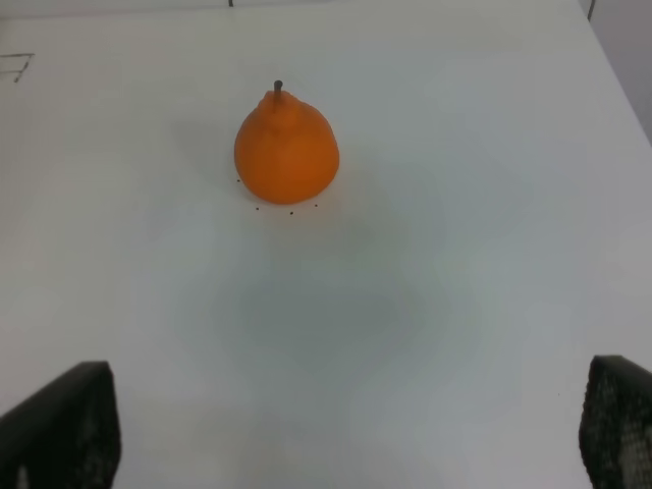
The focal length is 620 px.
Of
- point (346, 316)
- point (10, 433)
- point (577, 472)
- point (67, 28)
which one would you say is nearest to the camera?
point (10, 433)

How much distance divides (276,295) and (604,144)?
0.32 meters

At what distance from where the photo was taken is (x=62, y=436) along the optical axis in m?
0.11

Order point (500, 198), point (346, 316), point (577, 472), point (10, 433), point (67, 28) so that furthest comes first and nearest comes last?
point (67, 28) → point (500, 198) → point (346, 316) → point (577, 472) → point (10, 433)

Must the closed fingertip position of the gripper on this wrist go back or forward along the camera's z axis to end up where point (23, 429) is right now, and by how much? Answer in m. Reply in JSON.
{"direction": "back", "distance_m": 0.024}

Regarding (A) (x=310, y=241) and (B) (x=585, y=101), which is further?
(B) (x=585, y=101)

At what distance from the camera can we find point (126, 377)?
402 millimetres

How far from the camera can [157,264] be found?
0.47m

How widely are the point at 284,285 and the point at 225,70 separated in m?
0.28

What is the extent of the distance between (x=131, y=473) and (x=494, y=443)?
21.1 centimetres

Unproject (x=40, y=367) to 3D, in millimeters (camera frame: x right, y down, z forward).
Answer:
(-188, 80, 410)

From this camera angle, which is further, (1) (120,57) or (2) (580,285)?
(1) (120,57)

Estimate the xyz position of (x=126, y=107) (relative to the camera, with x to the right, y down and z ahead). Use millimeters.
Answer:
(-190, -130, 591)

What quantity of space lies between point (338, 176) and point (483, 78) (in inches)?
7.67

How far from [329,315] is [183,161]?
207 mm

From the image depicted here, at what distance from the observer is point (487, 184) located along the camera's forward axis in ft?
1.68

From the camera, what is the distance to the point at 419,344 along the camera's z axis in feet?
1.35

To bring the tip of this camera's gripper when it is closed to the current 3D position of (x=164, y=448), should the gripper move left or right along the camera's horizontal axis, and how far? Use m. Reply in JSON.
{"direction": "left", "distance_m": 0.099}

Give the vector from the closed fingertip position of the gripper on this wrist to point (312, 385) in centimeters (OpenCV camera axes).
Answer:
(-1.3, 5.9, 27.4)

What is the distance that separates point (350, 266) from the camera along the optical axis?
0.46 meters

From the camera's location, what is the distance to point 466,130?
55.7cm

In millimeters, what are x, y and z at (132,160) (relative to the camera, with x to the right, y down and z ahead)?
(-169, -74, 541)

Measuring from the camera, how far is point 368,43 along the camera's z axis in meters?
0.65

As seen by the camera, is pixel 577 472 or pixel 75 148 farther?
pixel 75 148

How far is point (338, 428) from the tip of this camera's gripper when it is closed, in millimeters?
267

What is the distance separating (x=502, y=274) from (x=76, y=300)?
1.002 ft

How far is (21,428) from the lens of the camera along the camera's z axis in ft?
0.32
